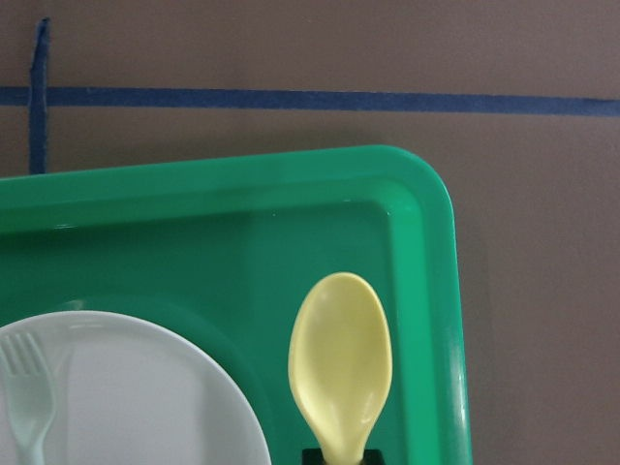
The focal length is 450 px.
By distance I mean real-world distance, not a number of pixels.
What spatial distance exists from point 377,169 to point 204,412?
0.487 ft

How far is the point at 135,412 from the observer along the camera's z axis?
228 millimetres

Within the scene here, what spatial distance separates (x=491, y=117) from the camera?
0.244m

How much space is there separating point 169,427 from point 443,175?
19.4 centimetres

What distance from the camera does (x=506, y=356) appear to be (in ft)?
0.815

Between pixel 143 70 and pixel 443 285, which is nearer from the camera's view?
pixel 443 285

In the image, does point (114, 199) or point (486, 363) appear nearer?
point (114, 199)

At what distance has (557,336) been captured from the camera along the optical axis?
24.9 cm

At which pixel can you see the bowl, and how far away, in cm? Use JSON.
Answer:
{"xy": [145, 397], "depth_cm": 22.7}

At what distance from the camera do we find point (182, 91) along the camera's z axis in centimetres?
23.5

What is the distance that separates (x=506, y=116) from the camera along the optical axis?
0.801ft

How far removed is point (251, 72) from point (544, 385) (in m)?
0.234

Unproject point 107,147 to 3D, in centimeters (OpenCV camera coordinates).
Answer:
(-10.6, -4.5, 23.5)

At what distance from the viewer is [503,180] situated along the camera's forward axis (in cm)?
24.5

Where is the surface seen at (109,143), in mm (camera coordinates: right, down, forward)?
(-104, -47, 235)

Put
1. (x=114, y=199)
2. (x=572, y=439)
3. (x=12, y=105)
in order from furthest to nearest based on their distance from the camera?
(x=572, y=439) > (x=12, y=105) > (x=114, y=199)

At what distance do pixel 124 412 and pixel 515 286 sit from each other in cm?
21.7

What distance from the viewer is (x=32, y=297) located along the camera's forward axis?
0.233 meters
